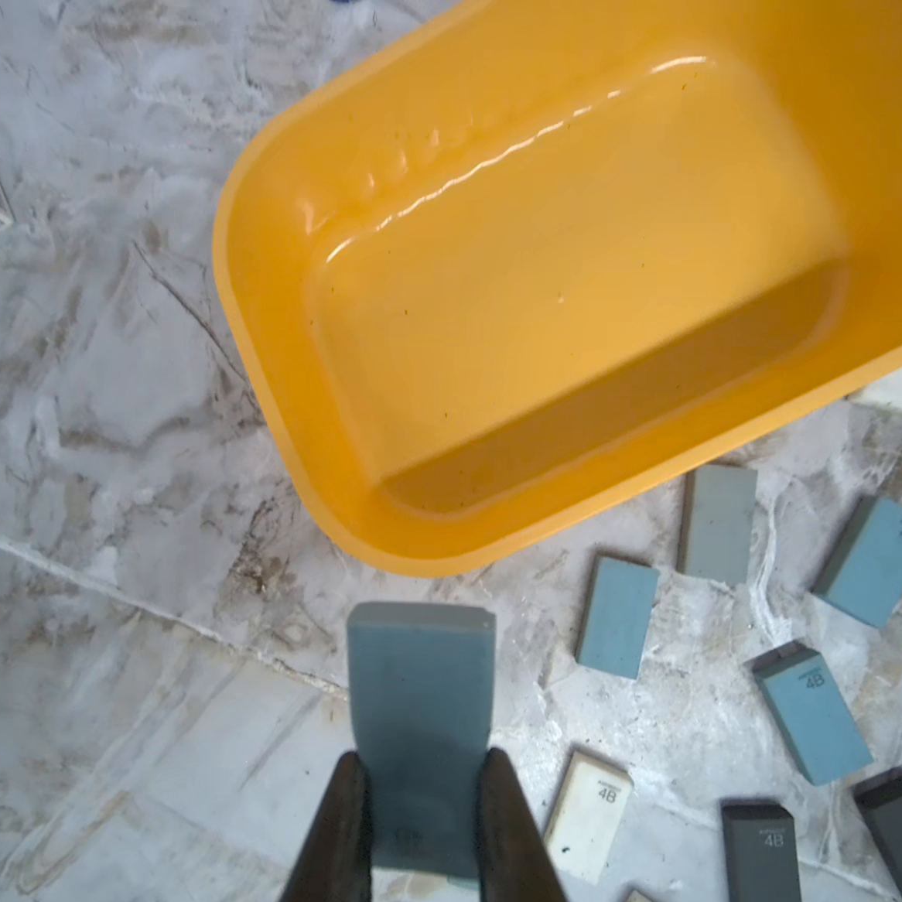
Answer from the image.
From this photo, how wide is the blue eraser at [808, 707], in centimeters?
Roughly 2.7 centimeters.
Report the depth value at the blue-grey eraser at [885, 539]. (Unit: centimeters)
Roughly 20.4 centimeters.
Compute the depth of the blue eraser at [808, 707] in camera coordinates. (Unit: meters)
Roughly 0.205 meters.
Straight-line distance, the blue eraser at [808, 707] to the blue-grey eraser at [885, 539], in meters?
Roughly 0.069 meters.
